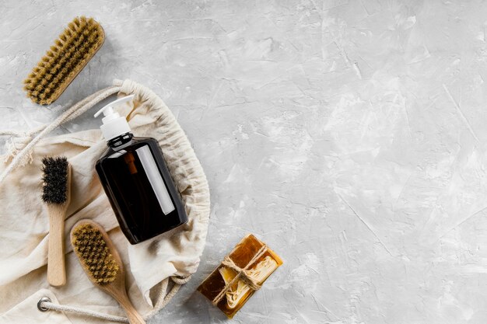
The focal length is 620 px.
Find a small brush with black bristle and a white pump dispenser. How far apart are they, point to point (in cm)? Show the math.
Small brush with black bristle: at (56, 213), depth ~ 79.3 cm
White pump dispenser: at (113, 120), depth ~ 73.6 cm
Gap in the image plane ~ 14.4 cm
Depth gap = 79.3 - 73.6 = 5.7 cm
Distance = sqrt(gap in the image plane**2 + depth gap**2) = sqrt(14.4**2 + 5.7**2) = 15.5 cm
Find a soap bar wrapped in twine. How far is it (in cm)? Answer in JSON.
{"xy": [239, 275], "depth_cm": 80.4}
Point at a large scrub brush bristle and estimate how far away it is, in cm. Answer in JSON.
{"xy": [64, 60], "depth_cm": 81.0}
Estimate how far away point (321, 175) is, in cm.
85.0
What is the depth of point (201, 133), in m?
0.845
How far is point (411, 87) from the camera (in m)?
0.849
